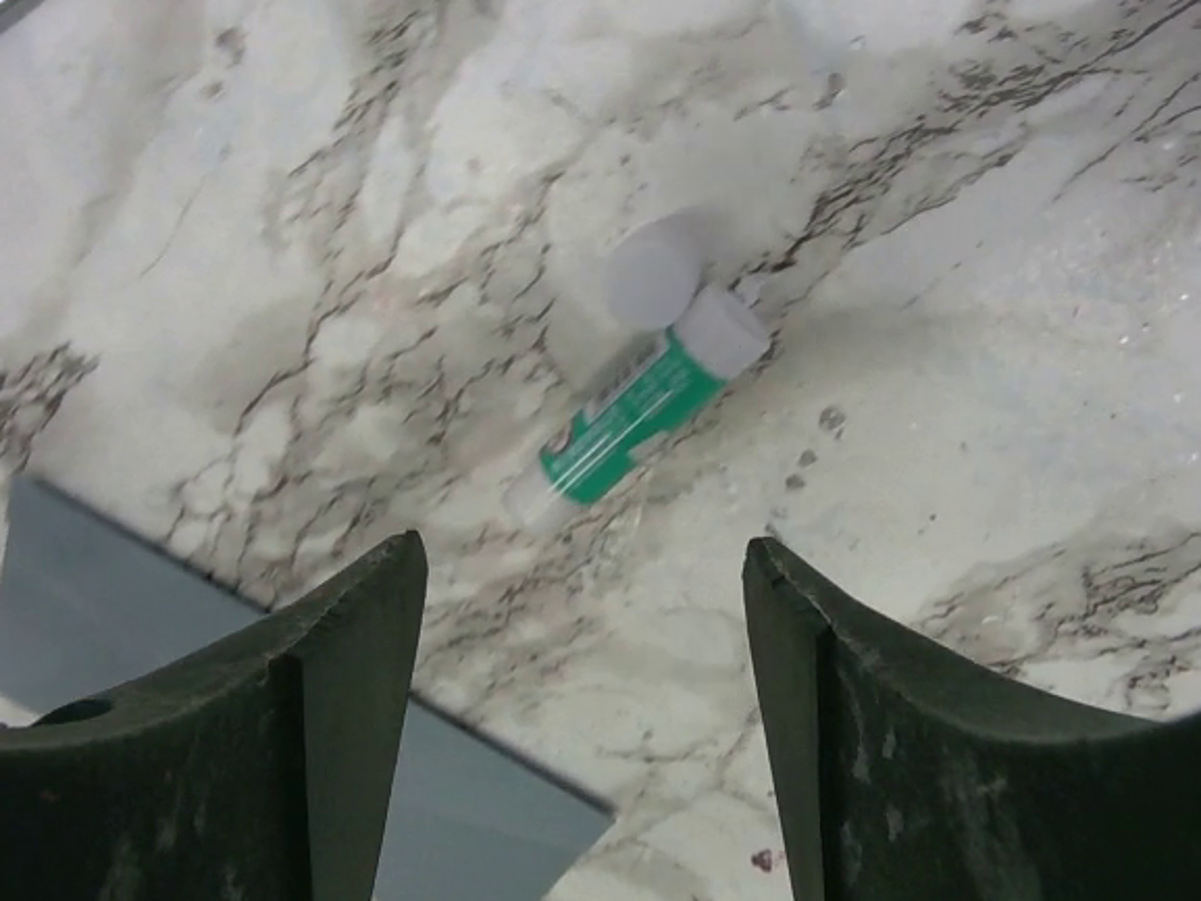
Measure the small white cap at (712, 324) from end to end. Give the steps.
Real size ~ 1.9 cm
Endpoints: (691, 303), (752, 364)
Apparent size = sqrt((752 - 691)**2 + (364 - 303)**2) = 86 px
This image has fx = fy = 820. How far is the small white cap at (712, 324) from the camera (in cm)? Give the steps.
Depth = focal length * real size / apparent size = 820 * 1.9 / 86 = 18.1 cm
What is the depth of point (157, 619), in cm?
27.3
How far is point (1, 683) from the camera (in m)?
0.31
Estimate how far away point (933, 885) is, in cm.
6.5
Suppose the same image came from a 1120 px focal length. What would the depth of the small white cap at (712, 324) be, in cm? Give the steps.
Depth = focal length * real size / apparent size = 1120 * 1.9 / 86 = 24.7 cm
